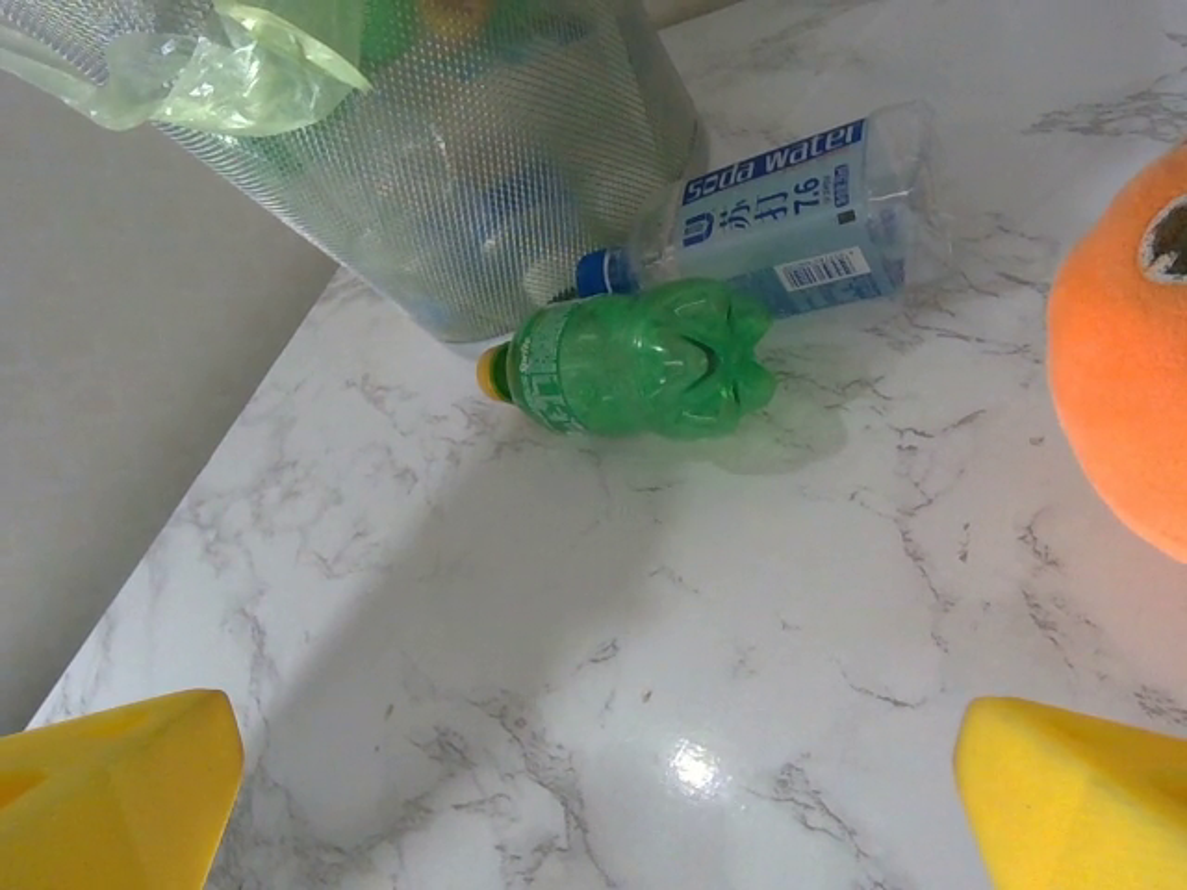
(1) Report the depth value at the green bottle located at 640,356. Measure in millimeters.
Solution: That's 269 mm.
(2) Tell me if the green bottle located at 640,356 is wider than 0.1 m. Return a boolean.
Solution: False
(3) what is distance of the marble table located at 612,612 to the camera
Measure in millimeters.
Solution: Somewhere near 287 mm.
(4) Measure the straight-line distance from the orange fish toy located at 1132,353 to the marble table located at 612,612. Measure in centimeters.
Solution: approx 19.3 cm
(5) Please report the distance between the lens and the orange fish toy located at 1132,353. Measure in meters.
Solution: Depth: 0.146 m.
